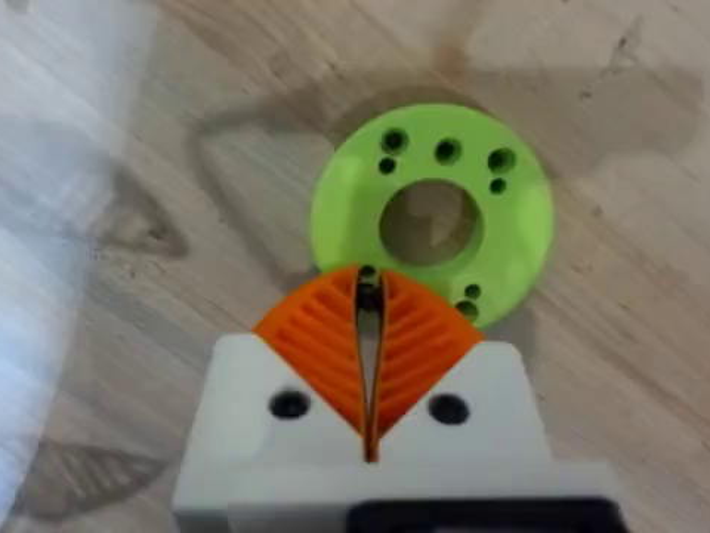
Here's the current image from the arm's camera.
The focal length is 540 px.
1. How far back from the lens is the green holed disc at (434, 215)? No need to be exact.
~22 cm
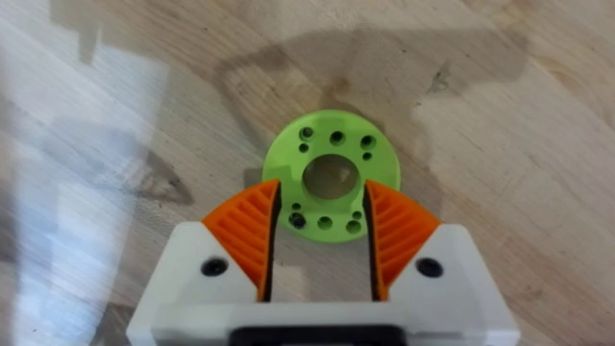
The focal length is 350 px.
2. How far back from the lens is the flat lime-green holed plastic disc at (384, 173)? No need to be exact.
~23 cm
